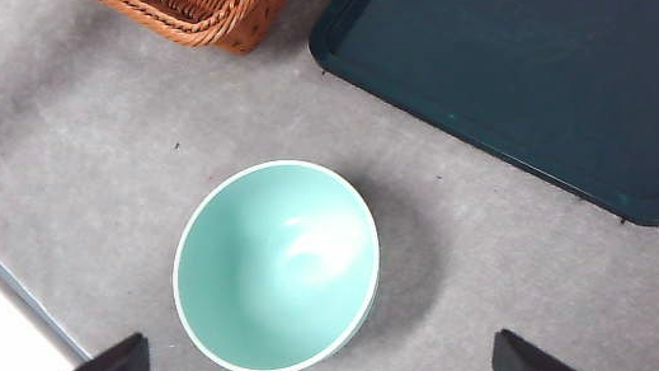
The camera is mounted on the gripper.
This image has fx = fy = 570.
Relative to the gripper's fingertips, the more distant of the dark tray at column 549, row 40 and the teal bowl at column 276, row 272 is the dark tray.
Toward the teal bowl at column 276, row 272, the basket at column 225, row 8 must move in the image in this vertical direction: down.
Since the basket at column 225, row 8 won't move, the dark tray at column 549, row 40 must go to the left in the image to meet it.
